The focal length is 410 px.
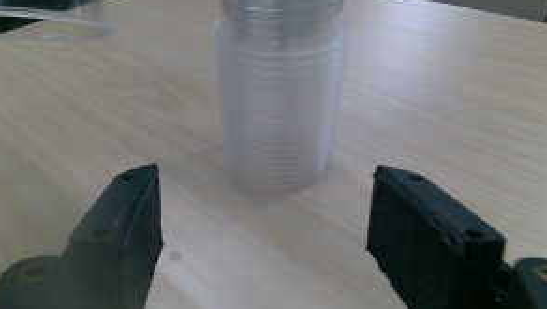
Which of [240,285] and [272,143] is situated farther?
[272,143]

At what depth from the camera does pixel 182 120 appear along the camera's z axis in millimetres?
315

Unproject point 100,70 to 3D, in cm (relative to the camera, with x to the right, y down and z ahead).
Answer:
(-16.9, -8.2, 38.3)

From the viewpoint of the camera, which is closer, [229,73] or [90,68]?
[229,73]

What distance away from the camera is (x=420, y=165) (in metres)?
0.276

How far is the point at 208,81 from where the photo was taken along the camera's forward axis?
36.2 centimetres

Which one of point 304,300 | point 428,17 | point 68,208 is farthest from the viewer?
point 428,17

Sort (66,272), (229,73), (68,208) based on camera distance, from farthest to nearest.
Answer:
(68,208) > (229,73) > (66,272)

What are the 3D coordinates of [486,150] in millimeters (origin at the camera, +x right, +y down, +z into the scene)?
(141, -2, 289)

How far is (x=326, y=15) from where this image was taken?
19.8 cm

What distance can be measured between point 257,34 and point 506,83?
25.6 centimetres

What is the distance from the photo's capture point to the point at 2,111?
1.070ft

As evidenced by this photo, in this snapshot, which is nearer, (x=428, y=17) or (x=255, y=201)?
(x=255, y=201)

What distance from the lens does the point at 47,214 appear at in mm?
236

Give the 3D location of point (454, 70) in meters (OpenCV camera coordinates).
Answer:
(0.156, -0.073, 0.377)

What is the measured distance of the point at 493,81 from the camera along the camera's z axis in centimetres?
36.1

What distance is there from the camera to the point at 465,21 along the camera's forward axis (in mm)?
460

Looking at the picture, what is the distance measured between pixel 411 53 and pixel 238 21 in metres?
0.253

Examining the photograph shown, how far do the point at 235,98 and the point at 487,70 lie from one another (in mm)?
260

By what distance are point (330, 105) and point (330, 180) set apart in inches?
2.08

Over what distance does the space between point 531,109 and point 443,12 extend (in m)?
0.200

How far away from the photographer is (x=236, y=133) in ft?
0.781

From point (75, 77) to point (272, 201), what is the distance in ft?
0.803
